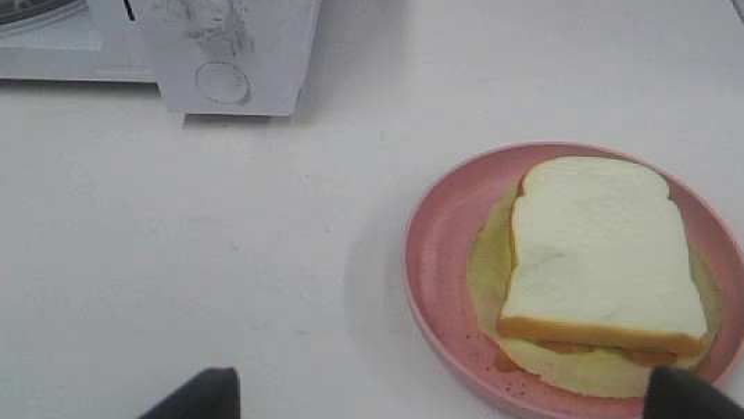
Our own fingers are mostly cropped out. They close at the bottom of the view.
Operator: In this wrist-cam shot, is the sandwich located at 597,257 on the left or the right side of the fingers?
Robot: Right!
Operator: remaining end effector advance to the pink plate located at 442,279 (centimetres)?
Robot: About 29.5 centimetres, forward only.
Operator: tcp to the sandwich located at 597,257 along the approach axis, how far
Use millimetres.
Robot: 259 millimetres forward.
